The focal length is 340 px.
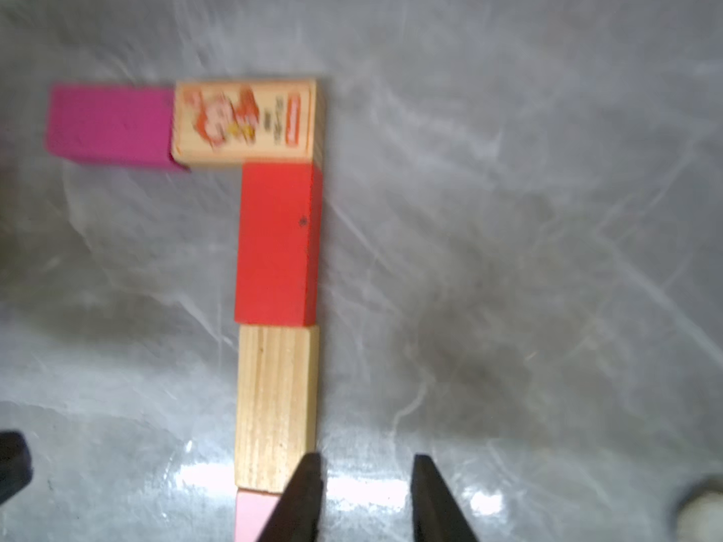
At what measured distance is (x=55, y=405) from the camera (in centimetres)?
16.2

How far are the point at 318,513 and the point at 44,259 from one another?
18.1cm

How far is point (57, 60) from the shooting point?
171 mm

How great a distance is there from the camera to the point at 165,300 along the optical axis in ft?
0.513

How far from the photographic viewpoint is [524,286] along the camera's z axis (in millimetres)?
133

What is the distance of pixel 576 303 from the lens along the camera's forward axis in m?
0.130

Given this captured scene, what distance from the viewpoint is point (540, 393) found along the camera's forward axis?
130 millimetres

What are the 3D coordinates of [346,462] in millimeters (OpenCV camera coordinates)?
(-6, 75, 140)

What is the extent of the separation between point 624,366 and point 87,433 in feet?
0.767

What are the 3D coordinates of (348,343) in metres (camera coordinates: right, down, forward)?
(-0.005, 0.028, 0.142)

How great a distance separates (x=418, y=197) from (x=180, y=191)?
10.7 cm

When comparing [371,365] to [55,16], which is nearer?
[371,365]

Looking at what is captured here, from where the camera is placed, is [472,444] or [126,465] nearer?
[472,444]

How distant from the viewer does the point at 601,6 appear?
0.439 feet

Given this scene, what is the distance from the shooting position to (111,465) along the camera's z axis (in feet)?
0.514

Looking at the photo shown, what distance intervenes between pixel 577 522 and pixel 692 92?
0.158 meters

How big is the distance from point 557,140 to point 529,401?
0.096 meters

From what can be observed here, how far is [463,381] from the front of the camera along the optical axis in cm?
13.5

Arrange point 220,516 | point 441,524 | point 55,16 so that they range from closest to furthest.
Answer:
point 441,524 < point 220,516 < point 55,16

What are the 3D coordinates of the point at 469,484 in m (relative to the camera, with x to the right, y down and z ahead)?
(0.043, 0.079, 0.133)

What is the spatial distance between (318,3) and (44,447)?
230mm

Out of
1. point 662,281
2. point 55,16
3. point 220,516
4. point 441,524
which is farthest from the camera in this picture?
point 55,16
